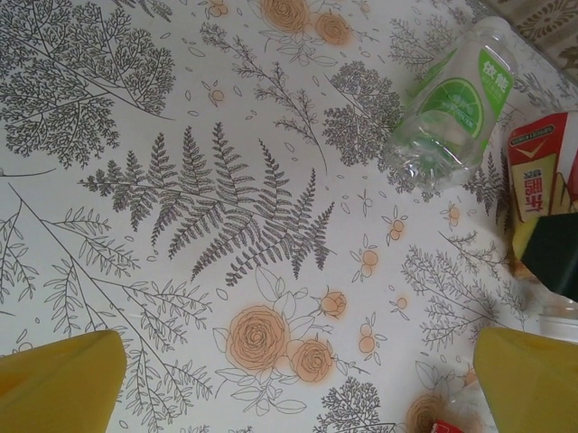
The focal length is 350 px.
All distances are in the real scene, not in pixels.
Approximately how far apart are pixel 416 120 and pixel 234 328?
0.611ft

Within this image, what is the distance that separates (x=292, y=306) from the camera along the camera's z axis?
0.760 ft

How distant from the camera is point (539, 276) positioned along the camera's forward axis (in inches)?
9.66

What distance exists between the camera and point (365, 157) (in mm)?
272

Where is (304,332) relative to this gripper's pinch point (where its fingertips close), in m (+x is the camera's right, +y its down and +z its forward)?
(0.007, 0.042, 0.138)

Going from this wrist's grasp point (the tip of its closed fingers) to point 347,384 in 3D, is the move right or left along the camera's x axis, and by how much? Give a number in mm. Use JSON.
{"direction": "right", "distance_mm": 36}

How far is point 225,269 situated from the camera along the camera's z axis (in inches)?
8.61

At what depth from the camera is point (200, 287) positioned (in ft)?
0.694

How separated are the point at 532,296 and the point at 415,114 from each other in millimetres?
208

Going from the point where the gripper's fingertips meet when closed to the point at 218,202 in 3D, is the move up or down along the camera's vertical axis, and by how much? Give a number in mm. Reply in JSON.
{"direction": "up", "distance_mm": 44}

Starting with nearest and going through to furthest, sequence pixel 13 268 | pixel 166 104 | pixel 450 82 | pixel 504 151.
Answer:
pixel 13 268 < pixel 166 104 < pixel 450 82 < pixel 504 151

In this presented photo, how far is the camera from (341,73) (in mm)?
276

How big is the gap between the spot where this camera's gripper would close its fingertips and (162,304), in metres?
0.134

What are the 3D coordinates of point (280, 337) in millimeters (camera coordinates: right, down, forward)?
(-8, 77, 225)

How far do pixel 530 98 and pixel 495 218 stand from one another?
0.149 metres

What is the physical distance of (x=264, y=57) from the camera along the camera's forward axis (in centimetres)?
25.2

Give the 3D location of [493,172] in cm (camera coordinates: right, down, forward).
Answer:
(18.8, -4.1, 32.5)

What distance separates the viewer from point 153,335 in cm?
19.8

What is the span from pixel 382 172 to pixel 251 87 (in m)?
0.118

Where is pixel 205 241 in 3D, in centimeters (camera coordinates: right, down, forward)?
(-5.3, 1.5, 21.7)

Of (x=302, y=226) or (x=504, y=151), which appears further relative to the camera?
(x=504, y=151)

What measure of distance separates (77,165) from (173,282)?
0.086m

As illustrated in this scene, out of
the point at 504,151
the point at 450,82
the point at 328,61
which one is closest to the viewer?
the point at 450,82

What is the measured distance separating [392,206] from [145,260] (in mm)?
181

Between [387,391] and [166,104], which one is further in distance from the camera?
[387,391]

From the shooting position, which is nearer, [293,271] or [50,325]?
[50,325]

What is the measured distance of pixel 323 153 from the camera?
0.258 meters
